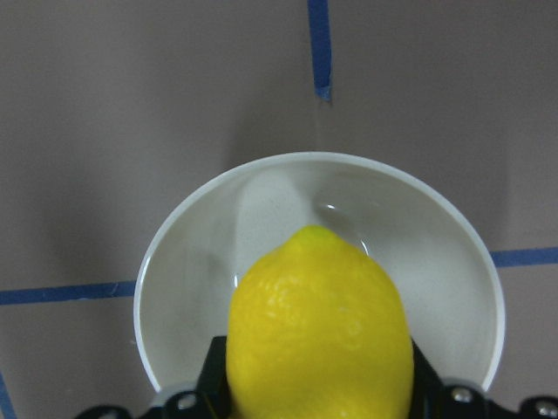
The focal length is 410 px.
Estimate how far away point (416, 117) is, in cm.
20.9
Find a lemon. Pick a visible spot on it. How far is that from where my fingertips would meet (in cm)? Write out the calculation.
Where the fingertips would meet: pixel (310, 355), depth ≈ 16.0 cm
Lemon: pixel (320, 346), depth ≈ 10.9 cm
Forward = object depth - fingertip depth = 10.9 - 16.0 = -5.1 cm
Right of the fingertips ≈ -0.1 cm
Down from the fingertips ≈ -2.1 cm
Straight-line distance = √(forward² + right² + down²) = √((-5.1)² + (-0.1)² + (-2.1)²) = 5.5 cm
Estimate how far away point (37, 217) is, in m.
0.243
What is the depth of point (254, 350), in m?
0.115
